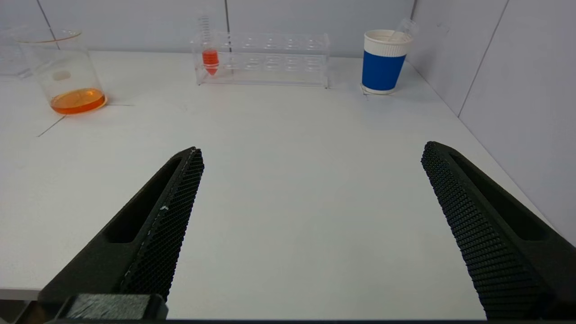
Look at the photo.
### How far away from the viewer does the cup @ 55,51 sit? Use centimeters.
Approx. 37.9 cm

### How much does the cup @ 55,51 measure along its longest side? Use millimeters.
Approx. 136 mm

